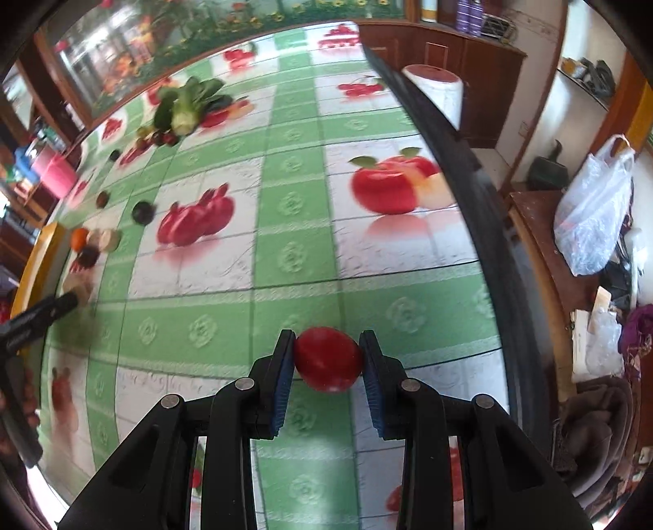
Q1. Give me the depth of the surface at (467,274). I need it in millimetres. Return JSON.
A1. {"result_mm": 146}

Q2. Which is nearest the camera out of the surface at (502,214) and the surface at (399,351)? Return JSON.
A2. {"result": "surface at (399,351)"}

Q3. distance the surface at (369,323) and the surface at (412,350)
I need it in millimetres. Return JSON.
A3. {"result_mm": 30}

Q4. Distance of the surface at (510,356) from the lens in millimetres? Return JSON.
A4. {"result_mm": 118}

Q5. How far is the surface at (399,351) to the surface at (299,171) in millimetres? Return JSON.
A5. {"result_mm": 165}

